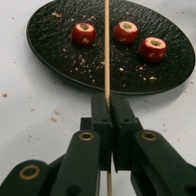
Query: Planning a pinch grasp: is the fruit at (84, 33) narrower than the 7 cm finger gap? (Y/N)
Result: Y
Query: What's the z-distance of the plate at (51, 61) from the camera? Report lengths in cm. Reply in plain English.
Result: Along the camera's viewing axis, the plate at (51, 61) is 17.6 cm out.
